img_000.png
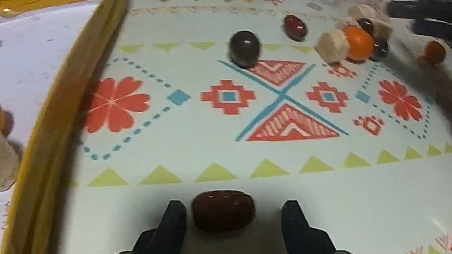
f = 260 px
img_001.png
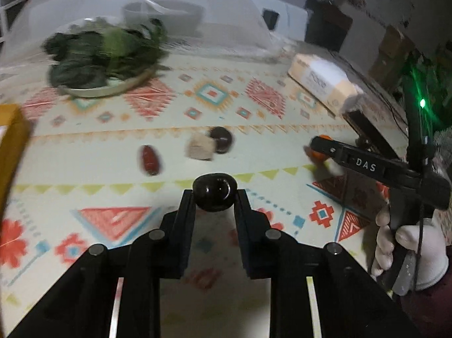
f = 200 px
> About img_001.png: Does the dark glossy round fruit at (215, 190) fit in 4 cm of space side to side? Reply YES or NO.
YES
